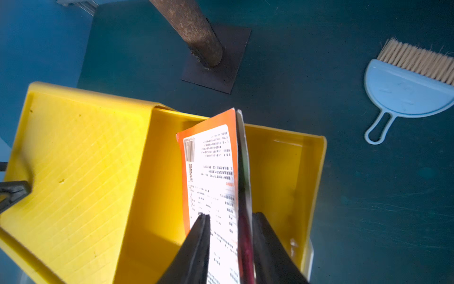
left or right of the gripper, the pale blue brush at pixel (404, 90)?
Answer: right
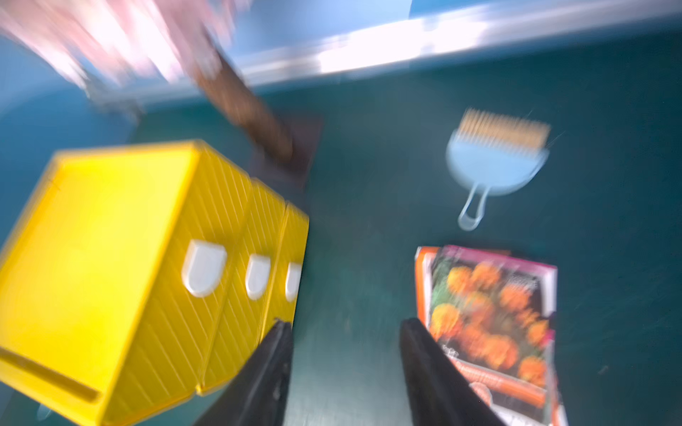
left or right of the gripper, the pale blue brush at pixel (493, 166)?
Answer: right
